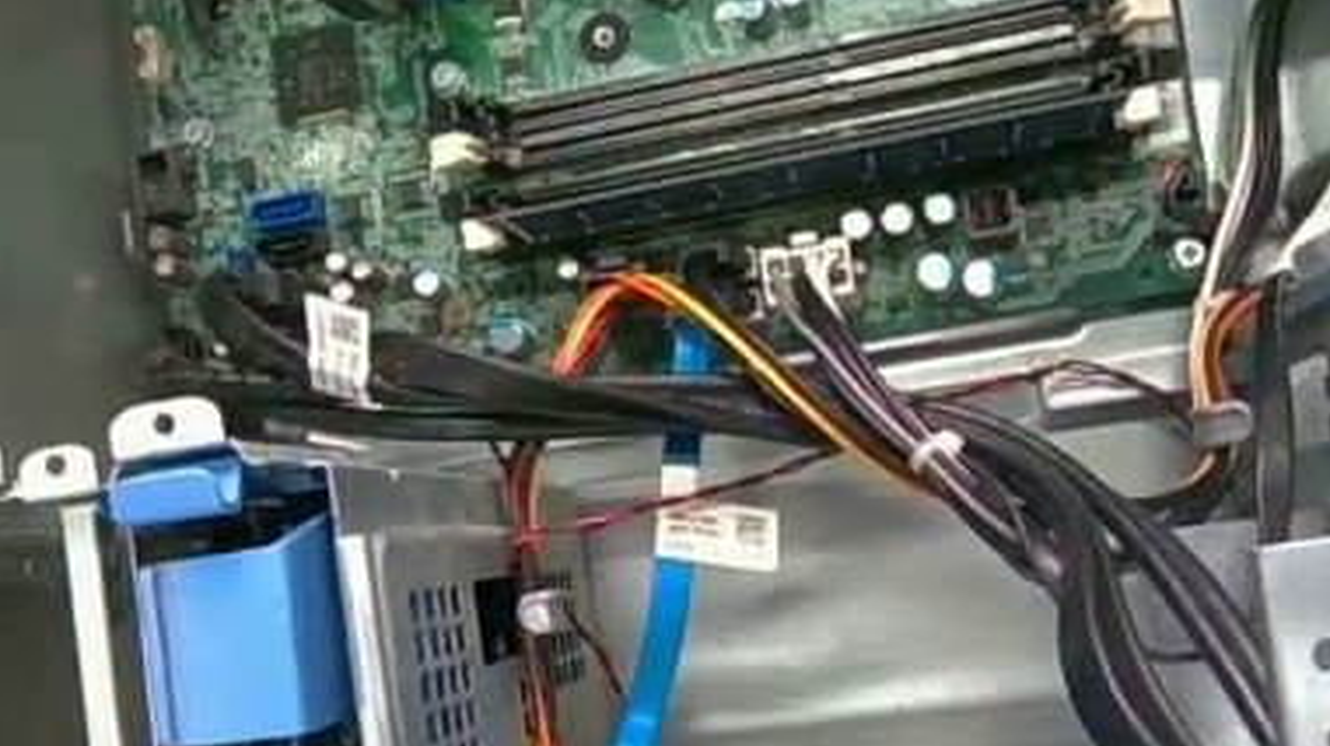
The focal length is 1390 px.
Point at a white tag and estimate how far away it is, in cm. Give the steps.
Pixel: (719, 534)
Endpoints: (660, 528), (779, 541)
Size in pixels = √((779 - 660)² + (541 - 528)²) = 120 px
Real size ≈ 2.4 cm
Depth = focal length · real size / size in pixels = 1390 · 2.4 / 120 = 27.8 cm
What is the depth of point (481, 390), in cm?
26.0
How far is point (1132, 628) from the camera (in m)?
0.21
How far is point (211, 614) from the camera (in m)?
0.19
